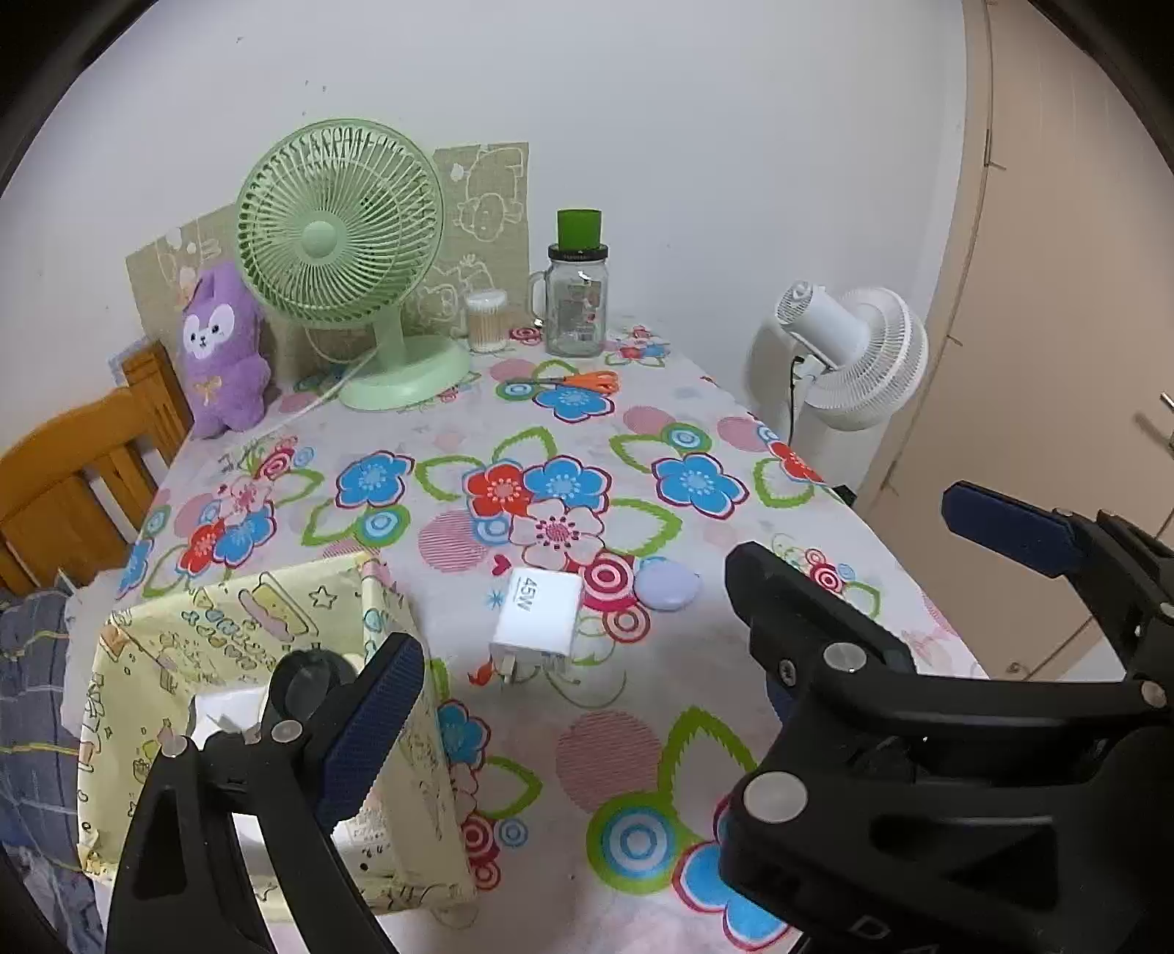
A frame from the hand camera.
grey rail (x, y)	not in this picture
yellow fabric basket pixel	(243, 610)
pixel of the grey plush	grey plush not visible
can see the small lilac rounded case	1
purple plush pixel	(221, 346)
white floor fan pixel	(852, 353)
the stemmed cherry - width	no stemmed cherry visible
